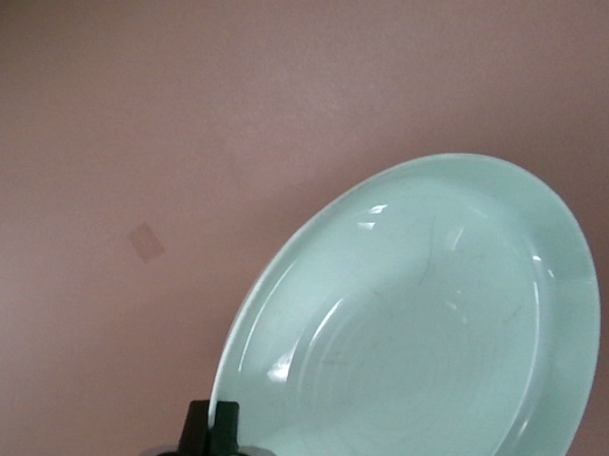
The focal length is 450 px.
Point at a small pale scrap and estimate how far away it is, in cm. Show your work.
Location: (141, 237)
Opposite edges: (135, 227), (154, 257)
Span in pixels = sqrt((154 - 135)^2 + (257 - 227)^2) = 36 px
Actual span: about 2.9 cm
Depth = focal length * actual span / span in pixels = 450 * 2.9 / 36 = 36.2 cm
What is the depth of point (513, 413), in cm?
18.7
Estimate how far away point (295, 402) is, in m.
0.158
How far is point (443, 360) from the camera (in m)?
0.172
